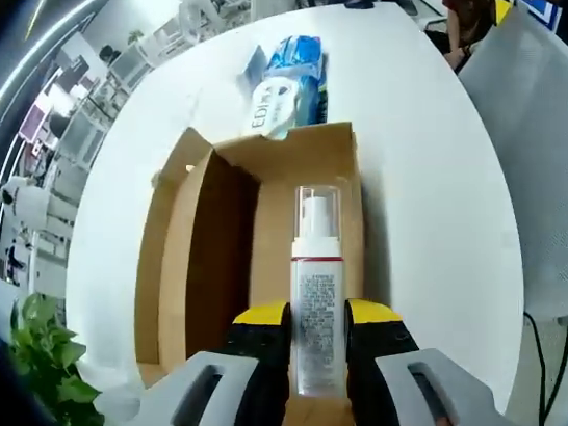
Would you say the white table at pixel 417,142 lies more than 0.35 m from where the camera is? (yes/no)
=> no
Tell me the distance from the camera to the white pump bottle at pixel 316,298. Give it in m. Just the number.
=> 0.102
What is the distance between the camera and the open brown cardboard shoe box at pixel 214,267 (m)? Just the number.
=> 0.222
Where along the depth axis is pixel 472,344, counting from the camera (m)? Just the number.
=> 0.144
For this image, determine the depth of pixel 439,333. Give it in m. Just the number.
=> 0.167
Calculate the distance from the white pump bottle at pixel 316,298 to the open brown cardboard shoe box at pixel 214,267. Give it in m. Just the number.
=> 0.151
